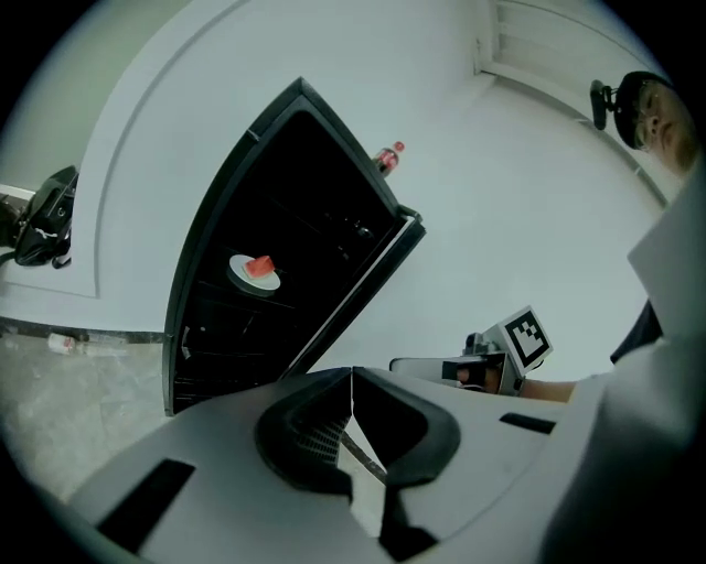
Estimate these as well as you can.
- I'd like to know how much farther pixel (391, 343) is than the plate at pixel (266, 282) from where the camera is.
- About 31.7 centimeters
- please estimate depth for pixel (449, 308)
- About 67.4 centimeters
- Depth of pixel (238, 278) from the viewer?
- About 38.4 centimeters
- What's the distance to pixel (410, 302) from the camera position?
- About 74.6 centimeters
- Give me the depth of pixel (286, 340).
- About 55.3 centimeters
- How far into the scene is pixel (405, 326), counting from the camera?
- About 74.8 centimeters
- If I drew a straight line from pixel (286, 340) to pixel (391, 343), how long would it be?
- About 48.1 centimeters
